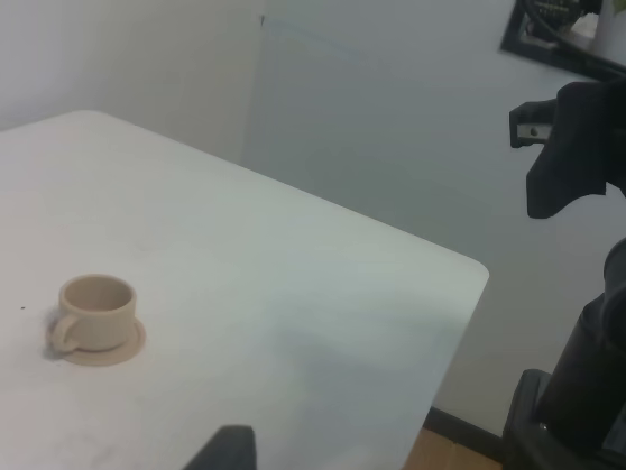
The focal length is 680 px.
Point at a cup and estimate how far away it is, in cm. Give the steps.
Pixel: (98, 303)
Edges: (93, 275), (93, 351)
Apparent size = 351 - 275 = 76 px
True size ≈ 5.6 cm
Distance = focal length × true size / apparent size = 680 × 5.6 / 76 = 50.1 cm
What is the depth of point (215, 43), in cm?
104.7
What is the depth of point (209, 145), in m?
1.15
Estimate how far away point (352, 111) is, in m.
1.17
